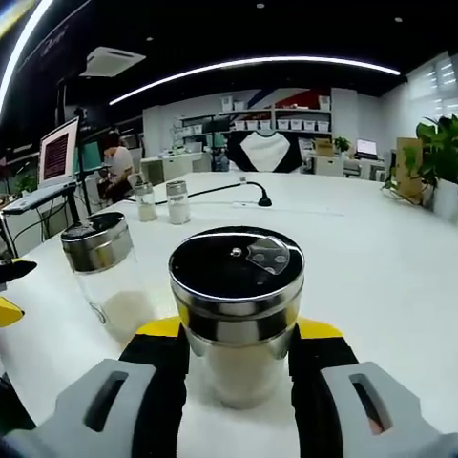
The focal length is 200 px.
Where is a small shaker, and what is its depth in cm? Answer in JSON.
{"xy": [178, 205], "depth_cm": 40.4}
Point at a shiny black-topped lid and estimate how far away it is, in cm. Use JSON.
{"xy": [232, 262], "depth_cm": 7.6}
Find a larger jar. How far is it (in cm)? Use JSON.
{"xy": [98, 245], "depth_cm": 10.2}
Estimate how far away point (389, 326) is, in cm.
14.9
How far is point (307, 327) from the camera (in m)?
0.086
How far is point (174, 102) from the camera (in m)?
4.792
